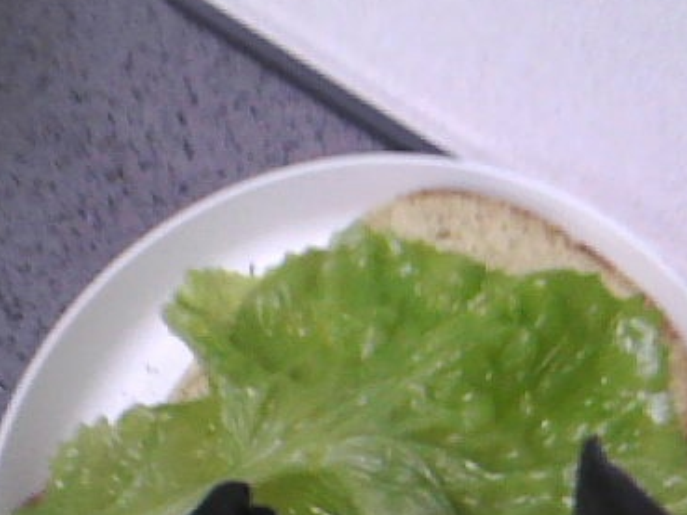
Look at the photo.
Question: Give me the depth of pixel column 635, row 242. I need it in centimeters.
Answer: 22.6

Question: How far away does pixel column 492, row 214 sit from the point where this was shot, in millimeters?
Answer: 241

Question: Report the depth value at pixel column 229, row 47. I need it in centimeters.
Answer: 30.7

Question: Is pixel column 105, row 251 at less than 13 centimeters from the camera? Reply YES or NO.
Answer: NO

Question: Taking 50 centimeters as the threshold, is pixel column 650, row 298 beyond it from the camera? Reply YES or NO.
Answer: NO

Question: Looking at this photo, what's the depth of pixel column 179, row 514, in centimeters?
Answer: 17.0

